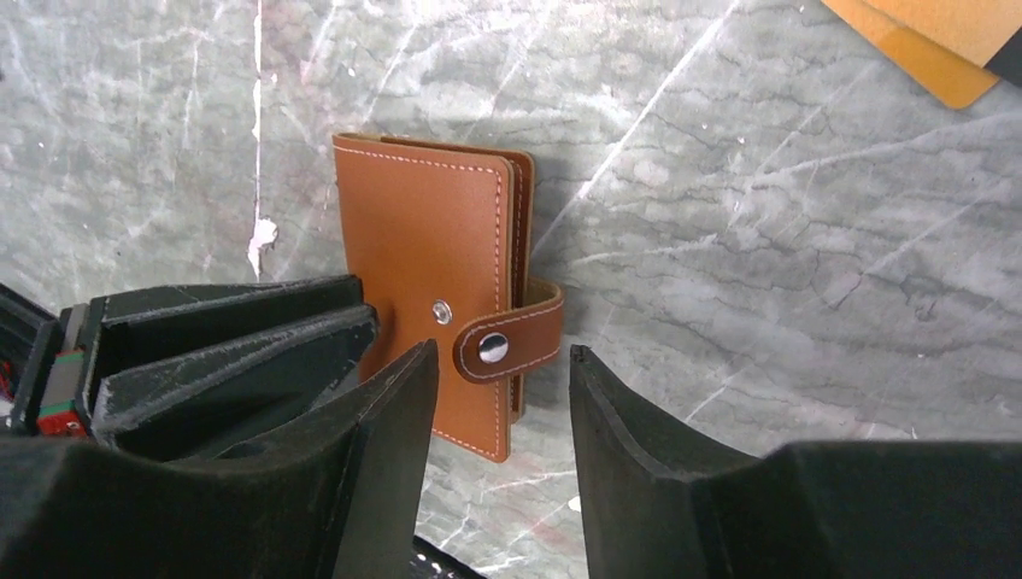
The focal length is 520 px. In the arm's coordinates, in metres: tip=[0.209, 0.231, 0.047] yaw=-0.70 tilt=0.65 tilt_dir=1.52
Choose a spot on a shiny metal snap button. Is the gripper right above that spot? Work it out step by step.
Shiny metal snap button: at (494, 340)
Going straight down, the gripper lands at: (502, 350)
Gap right in the picture: about -0.003 m
Gap up in the picture: about 0.003 m
Picture right, in the arm's axes = (cos(yaw), sin(yaw)) = (cos(-0.70), sin(-0.70)) = (0.765, -0.644)
Picture up, in the arm's axes = (-sin(yaw), cos(yaw)) = (0.644, 0.765)
Move = gap right * picture right + gap up * picture up = -0.003 * (0.765, -0.644) + 0.003 * (0.644, 0.765) = (0.000, 0.004) m
New position = tip + move = (0.209, 0.231) + (0.000, 0.004) = (0.209, 0.235) m
Distance to move = sqrt(0.000^2 + 0.004^2) = 0.004 m
Lined up (within 0.02 m)? 0.004 < 0.02, so yes
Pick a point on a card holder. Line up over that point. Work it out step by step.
Card holder: at (434, 196)
Going straight down, the gripper lands at: (502, 350)
Gap right in the picture: about -0.029 m
Gap up in the picture: about 0.039 m
Picture right, in the arm's axes = (cos(yaw), sin(yaw)) = (cos(-0.70), sin(-0.70)) = (0.765, -0.644)
Picture up, in the arm's axes = (-sin(yaw), cos(yaw)) = (0.644, 0.765)
Move = gap right * picture right + gap up * picture up = -0.029 * (0.765, -0.644) + 0.039 * (0.644, 0.765) = (0.003, 0.049) m
New position = tip + move = (0.209, 0.231) + (0.003, 0.049) = (0.212, 0.280) m
Distance to move = sqrt(0.003^2 + 0.049^2) = 0.049 m
Already lined up (within 0.02 m)? 0.049 >= 0.02, so no
